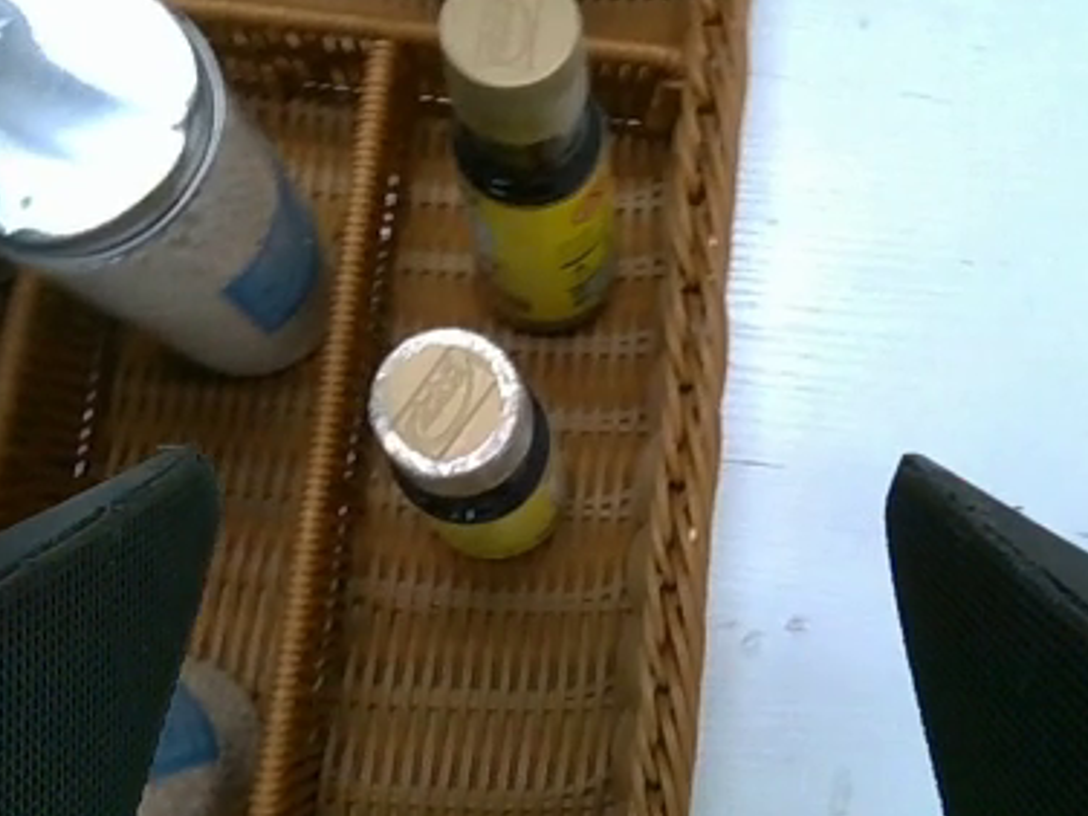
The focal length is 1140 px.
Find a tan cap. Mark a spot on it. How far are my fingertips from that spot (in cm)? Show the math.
Where the fingertips would meet: pixel (548, 481), depth: about 14.9 cm
Tan cap: pixel (516, 62), depth: about 21.8 cm
Forward = object depth - fingertip depth = 21.8 - 14.9 = 6.9 cm
Right of the fingertips: about -0.9 cm
Down from the fingertips: about -7.3 cm
Distance = sqrt(forward^2 + right^2 + down^2) = sqrt(6.9^2 + (-0.9)^2 + (-7.3)^2) = 10.1 cm
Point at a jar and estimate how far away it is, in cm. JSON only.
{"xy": [79, 134], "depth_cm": 21.5}
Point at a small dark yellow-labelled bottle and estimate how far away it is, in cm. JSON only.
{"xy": [458, 423], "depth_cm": 20.4}
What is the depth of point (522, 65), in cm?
21.8
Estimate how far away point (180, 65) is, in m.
0.22
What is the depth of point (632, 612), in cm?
31.3
